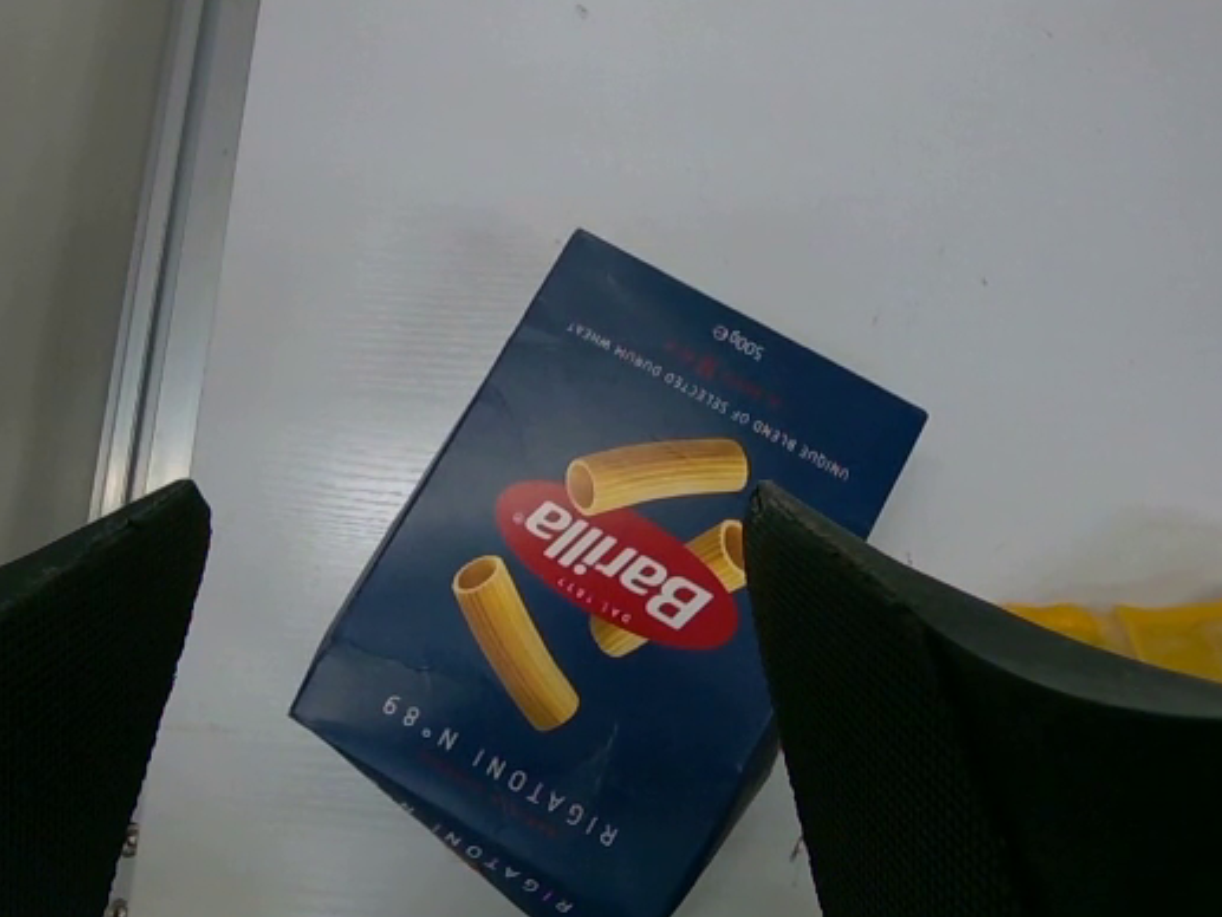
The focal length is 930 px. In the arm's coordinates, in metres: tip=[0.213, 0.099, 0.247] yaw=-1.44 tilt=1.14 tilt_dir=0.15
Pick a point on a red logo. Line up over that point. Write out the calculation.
Red logo: pixel (613, 563)
Going straight down, the gripper lands at: (515, 567)
Gap right in the picture ≈ 0.032 m
Gap up in the picture ≈ 0.002 m
Picture right, in the arm's axes = (cos(yaw), sin(yaw)) = (cos(-1.44), sin(-1.44)) = (0.130, -0.991)
Picture up, in the arm's axes = (-sin(yaw), cos(yaw)) = (0.991, 0.130)
Move = gap right × picture right + gap up × picture up = 0.032 × (0.130, -0.991) + 0.002 × (0.991, 0.130) = (0.006, -0.031) m
Goal = tip + move = (0.213, 0.099) + (0.006, -0.031) = (0.219, 0.068) m
Distance to move = √(0.006² + (-0.031)²) = 0.032 m
Lined up before the move (within 0.02 m)? 0.032 ≥ 0.02, so no
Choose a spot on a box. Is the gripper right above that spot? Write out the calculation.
Box: pixel (535, 670)
Going straight down, the gripper lands at: (515, 567)
Gap right in the picture ≈ 0.006 m
Gap up in the picture ≈ -0.032 m
Picture right, in the arm's axes = (cos(yaw), sin(yaw)) = (cos(-1.44), sin(-1.44)) = (0.130, -0.991)
Picture up, in the arm's axes = (-sin(yaw), cos(yaw)) = (0.991, 0.130)
Move = gap right × picture right + gap up × picture up = 0.006 × (0.130, -0.991) + (-0.032) × (0.991, 0.130) = (-0.031, -0.010) m
Goal = tip + move = (0.213, 0.099) + (-0.031, -0.010) = (0.182, 0.089) m
Distance to move = √((-0.031)² + (-0.010)²) = 0.033 m
Lined up (within 0.02 m)? 0.033 ≥ 0.02, so no
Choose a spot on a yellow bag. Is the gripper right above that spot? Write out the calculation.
Yellow bag: pixel (1211, 639)
Going straight down, the gripper lands at: (515, 567)
Gap right in the picture ≈ 0.242 m
Gap up in the picture ≈ -0.023 m
Picture right, in the arm's axes = (cos(yaw), sin(yaw)) = (cos(-1.44), sin(-1.44)) = (0.130, -0.991)
Picture up, in the arm's axes = (-sin(yaw), cos(yaw)) = (0.991, 0.130)
Move = gap right × picture right + gap up × picture up = 0.242 × (0.130, -0.991) + (-0.023) × (0.991, 0.130) = (0.009, -0.243) m
Goal = tip + move = (0.213, 0.099) + (0.009, -0.243) = (0.222, -0.144) m
Distance to move = √(0.009² + (-0.243)²) = 0.243 m
Lined up (within 0.02 m)? 0.243 ≥ 0.02, so no
